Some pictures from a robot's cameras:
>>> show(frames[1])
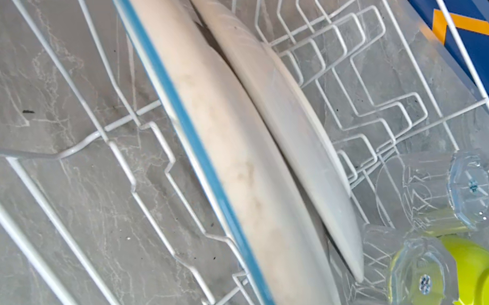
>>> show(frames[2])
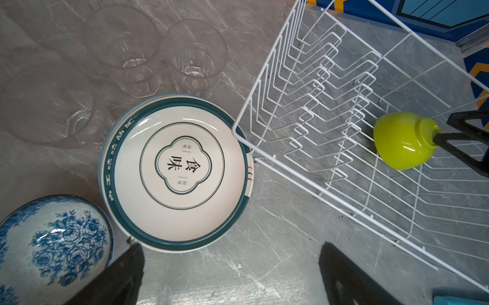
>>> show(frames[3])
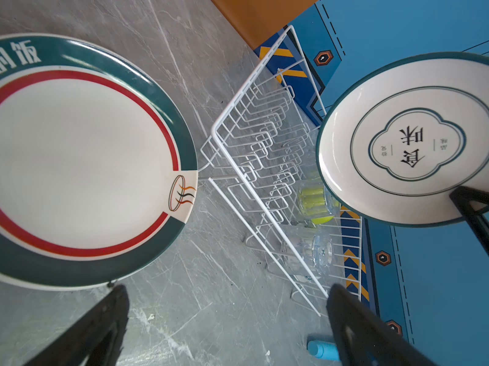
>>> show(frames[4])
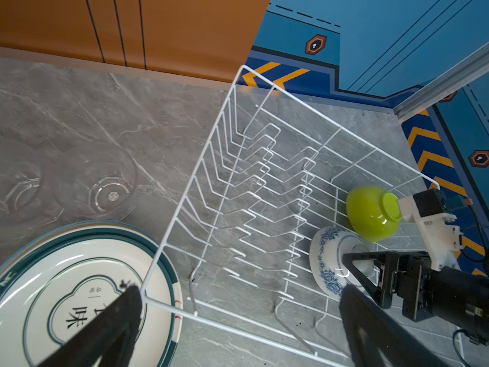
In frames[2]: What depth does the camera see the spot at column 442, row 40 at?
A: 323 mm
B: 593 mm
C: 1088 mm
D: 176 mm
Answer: B: 593 mm
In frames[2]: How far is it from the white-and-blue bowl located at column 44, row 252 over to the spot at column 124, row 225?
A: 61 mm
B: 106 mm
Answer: B: 106 mm
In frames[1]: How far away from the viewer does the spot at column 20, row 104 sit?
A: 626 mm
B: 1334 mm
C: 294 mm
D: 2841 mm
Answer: C: 294 mm
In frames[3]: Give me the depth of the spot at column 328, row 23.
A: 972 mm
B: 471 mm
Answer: B: 471 mm
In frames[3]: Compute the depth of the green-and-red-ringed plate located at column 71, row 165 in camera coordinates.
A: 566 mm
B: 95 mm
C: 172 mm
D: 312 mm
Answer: C: 172 mm
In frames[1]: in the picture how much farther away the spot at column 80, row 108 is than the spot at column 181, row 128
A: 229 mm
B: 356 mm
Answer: A: 229 mm
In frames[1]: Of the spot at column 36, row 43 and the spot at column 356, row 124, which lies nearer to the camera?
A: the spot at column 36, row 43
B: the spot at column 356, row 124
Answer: A: the spot at column 36, row 43
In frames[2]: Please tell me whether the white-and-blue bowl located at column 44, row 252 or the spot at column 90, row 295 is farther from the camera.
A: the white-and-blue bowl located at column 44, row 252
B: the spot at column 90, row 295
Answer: A: the white-and-blue bowl located at column 44, row 252
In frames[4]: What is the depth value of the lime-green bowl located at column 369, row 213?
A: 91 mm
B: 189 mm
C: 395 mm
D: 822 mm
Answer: C: 395 mm
